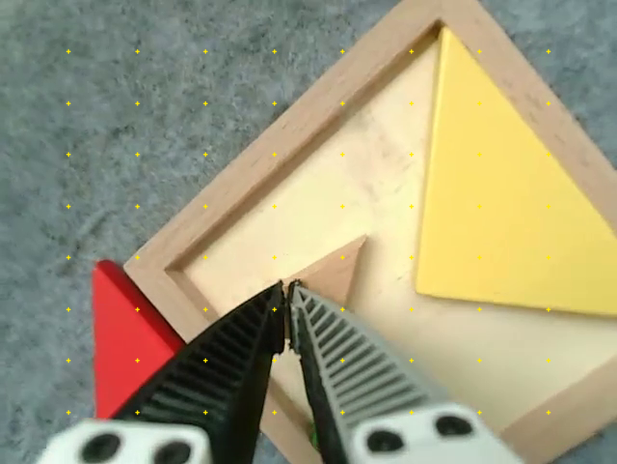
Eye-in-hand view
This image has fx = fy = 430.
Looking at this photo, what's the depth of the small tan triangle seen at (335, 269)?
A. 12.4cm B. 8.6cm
A. 12.4cm

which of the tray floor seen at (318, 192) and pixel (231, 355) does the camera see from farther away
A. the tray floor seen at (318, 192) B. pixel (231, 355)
A. the tray floor seen at (318, 192)

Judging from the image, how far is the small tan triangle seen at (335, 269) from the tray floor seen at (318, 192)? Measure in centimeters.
2.3cm

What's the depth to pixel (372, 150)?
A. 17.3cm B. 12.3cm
B. 12.3cm

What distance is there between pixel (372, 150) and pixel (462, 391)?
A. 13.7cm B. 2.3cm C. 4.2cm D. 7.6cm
D. 7.6cm

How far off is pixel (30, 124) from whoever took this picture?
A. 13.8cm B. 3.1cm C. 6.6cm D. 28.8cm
A. 13.8cm

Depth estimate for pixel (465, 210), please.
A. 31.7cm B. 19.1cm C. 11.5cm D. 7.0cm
C. 11.5cm

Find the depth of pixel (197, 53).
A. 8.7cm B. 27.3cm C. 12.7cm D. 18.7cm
C. 12.7cm

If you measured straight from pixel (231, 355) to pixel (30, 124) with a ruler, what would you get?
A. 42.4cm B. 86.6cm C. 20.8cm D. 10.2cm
D. 10.2cm

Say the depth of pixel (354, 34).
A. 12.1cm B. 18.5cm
A. 12.1cm

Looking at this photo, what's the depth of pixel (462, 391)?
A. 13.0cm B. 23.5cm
A. 13.0cm

